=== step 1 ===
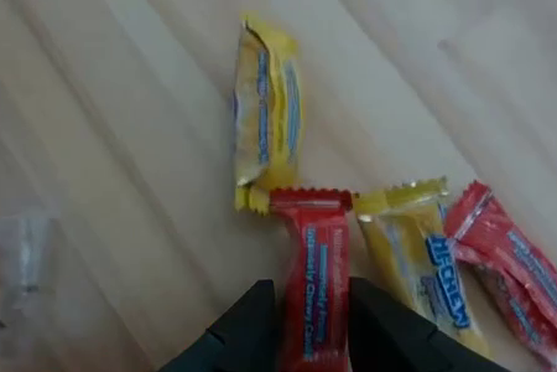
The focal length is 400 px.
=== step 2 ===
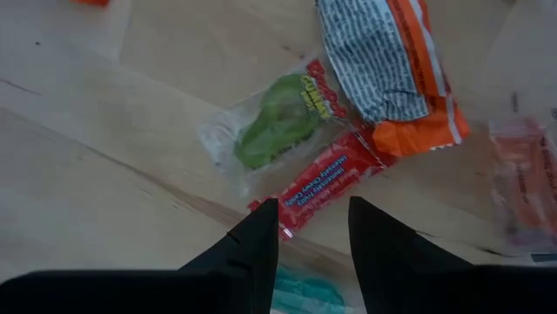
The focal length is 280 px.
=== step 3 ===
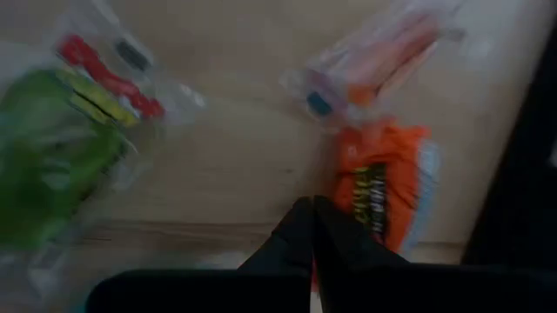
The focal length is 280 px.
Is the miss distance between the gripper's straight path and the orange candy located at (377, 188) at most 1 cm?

Nope.

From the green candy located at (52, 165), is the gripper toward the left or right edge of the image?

Right.

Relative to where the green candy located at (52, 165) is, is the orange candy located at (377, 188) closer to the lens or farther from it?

Farther.

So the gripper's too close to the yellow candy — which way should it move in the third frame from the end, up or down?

Down.

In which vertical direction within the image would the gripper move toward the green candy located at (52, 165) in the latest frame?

Up.

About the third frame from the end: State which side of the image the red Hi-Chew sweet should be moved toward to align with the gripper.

Left.

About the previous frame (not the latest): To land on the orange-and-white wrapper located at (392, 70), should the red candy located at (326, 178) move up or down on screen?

Up.

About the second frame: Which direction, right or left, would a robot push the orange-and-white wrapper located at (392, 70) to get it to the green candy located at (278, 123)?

Left.

